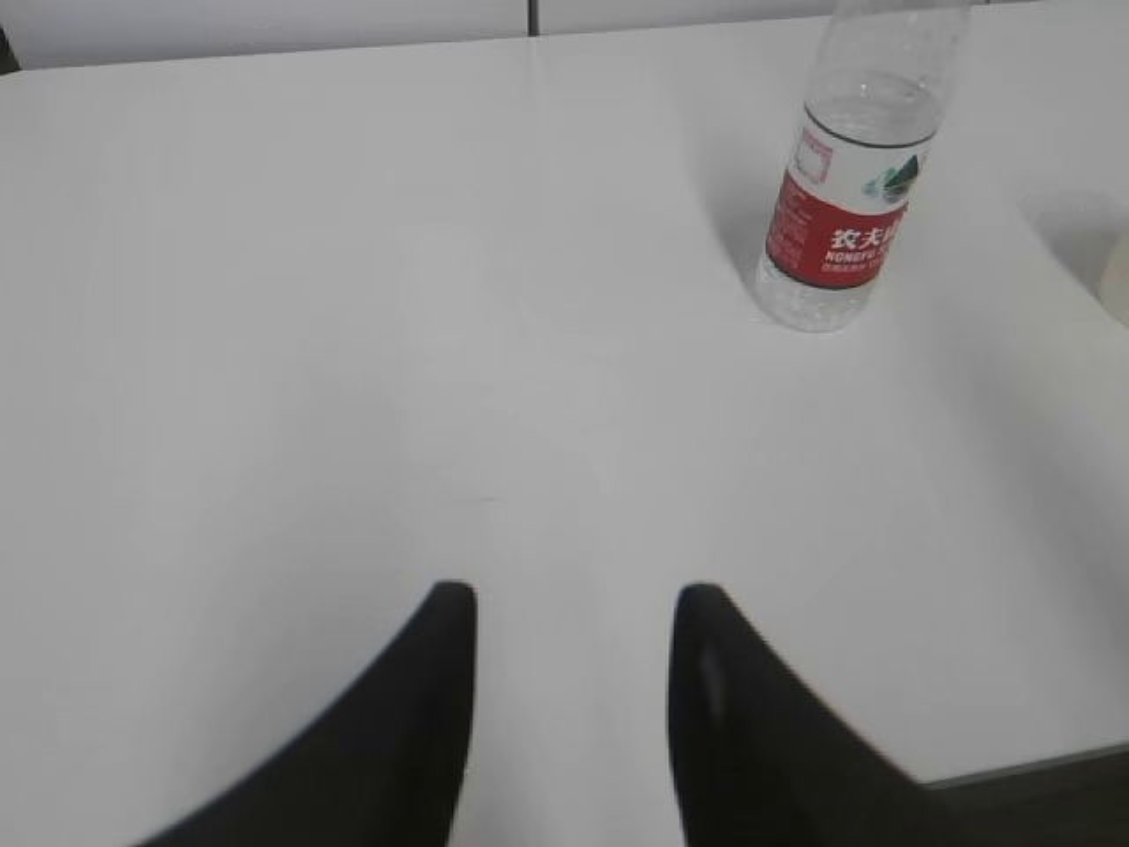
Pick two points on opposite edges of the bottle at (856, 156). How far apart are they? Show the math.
True size ≈ 5.7 cm
Edges: (797, 137), (918, 176)
Size in pixels = √((918 - 797)² + (176 - 137)²) = 127 px
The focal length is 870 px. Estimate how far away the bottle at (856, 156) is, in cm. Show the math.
Distance from the camera = focal length × true size / size in pixels = 870 × 5.7 / 127 = 39.0 cm
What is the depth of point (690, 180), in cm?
55.7
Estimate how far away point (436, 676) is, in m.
0.09
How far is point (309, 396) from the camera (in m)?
0.43
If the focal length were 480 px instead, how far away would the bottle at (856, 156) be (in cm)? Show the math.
Distance from the camera = focal length × true size / size in pixels = 480 × 5.7 / 127 = 21.5 cm
